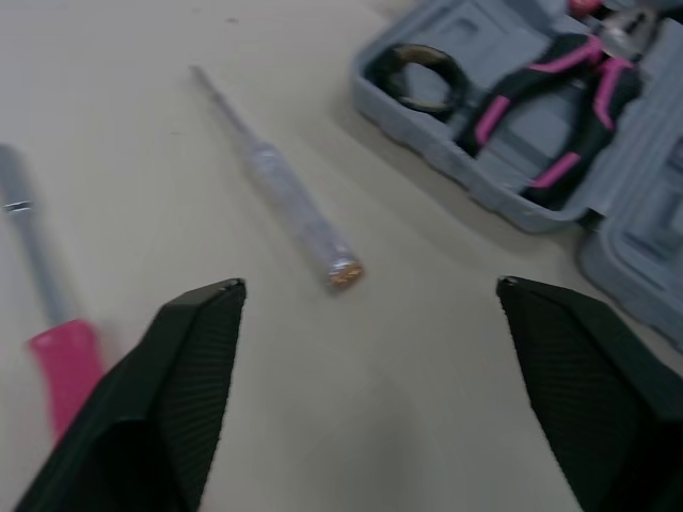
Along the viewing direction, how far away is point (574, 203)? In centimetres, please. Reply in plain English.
Point (574, 203) is at a depth of 17.5 centimetres.
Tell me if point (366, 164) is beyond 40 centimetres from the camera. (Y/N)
N
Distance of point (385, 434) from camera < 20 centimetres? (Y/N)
Y
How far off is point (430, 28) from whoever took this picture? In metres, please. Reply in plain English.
From where the picture was taken, point (430, 28) is about 0.215 metres away.
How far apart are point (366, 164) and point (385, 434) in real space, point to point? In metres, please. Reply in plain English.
The real-world distance between point (366, 164) and point (385, 434) is approximately 0.120 metres.
